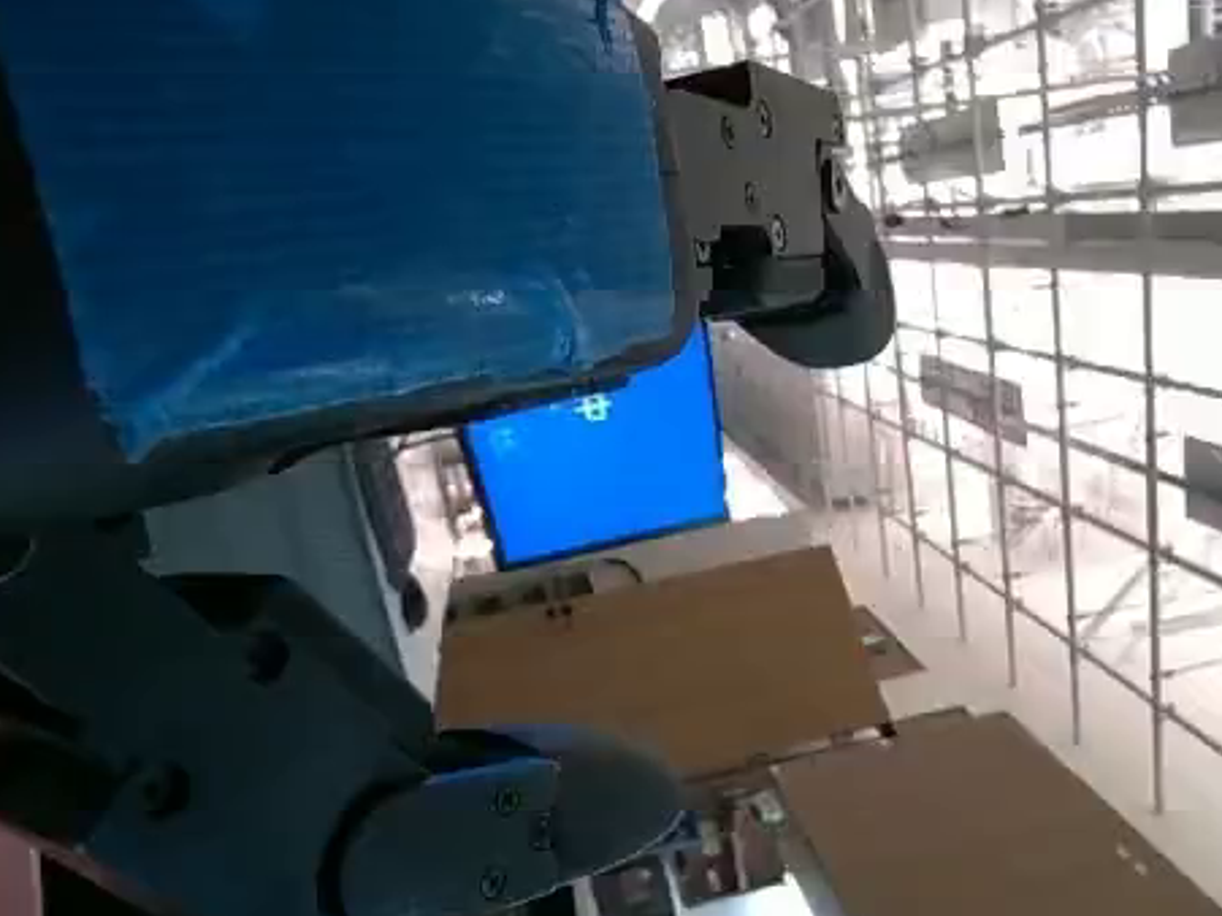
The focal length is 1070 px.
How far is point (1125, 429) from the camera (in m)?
3.462
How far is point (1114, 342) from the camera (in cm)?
341.9
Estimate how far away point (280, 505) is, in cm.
95.4
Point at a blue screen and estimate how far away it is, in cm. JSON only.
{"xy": [600, 475], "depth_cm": 138.8}
